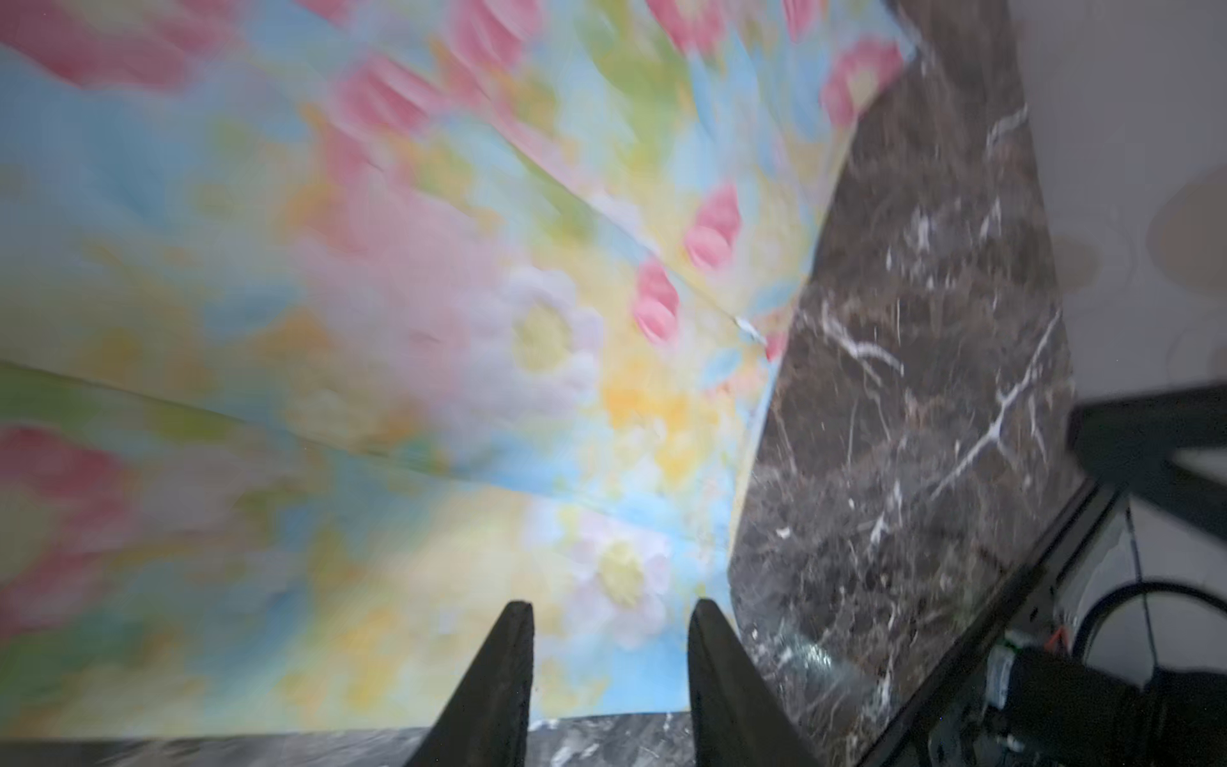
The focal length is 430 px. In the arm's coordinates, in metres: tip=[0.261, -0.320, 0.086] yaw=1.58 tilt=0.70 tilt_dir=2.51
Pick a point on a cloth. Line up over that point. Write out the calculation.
Cloth: at (406, 257)
Where the gripper would land: (523, 553)
Gap right in the image: about -0.040 m
Gap up in the image: about 0.088 m
Image right, in the arm's axes = (cos(yaw), sin(yaw)) = (cos(1.58), sin(1.58)) = (-0.009, 1.000)
Image up, in the arm's axes = (-sin(yaw), cos(yaw)) = (-1.000, -0.009)
Move = gap right * image right + gap up * image up = -0.040 * (-0.009, 1.000) + 0.088 * (-1.000, -0.009) = (-0.088, -0.041) m
New position = tip + move = (0.261, -0.320) + (-0.088, -0.041) = (0.173, -0.361) m
Length of the move = sqrt((-0.088)^2 + (-0.041)^2) = 0.097 m
Already lined up (within 0.02 m)? 0.097 >= 0.02, so no
